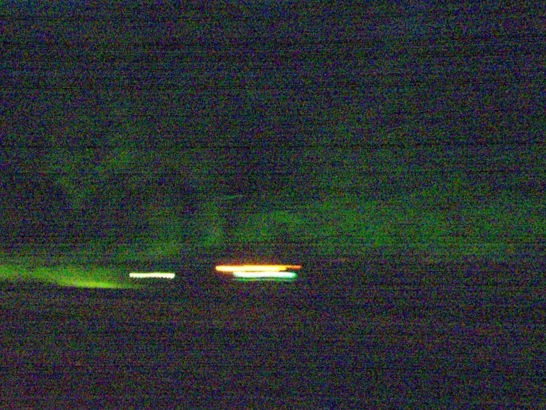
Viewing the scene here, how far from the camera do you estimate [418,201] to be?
87.2 feet

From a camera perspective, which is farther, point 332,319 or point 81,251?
point 81,251

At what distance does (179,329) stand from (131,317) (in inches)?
31.5

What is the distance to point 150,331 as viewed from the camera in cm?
831

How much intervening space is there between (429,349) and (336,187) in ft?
76.0

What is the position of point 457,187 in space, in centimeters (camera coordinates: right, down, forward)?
(740, -63, 2627)

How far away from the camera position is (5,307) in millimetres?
9523

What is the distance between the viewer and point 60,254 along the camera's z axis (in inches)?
1500

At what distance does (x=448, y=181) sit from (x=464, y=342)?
20864mm

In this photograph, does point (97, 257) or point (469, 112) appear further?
point (97, 257)

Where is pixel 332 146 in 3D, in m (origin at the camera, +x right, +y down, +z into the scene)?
(2.70, -2.70, 29.67)

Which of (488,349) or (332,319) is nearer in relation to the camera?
(488,349)

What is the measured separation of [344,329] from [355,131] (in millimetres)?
19374

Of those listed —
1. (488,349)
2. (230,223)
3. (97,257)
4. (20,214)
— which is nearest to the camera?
(488,349)

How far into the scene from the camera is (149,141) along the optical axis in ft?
84.0

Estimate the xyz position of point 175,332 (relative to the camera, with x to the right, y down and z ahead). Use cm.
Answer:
(-139, 176, 825)

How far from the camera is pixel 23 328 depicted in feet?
30.6

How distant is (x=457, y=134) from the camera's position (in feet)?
85.2

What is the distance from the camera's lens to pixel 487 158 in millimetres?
26807

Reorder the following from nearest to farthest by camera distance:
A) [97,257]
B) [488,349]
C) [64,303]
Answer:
[488,349]
[64,303]
[97,257]

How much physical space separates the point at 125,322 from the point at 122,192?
26151 millimetres

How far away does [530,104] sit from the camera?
1211 inches

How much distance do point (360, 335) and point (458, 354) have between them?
42.7 inches
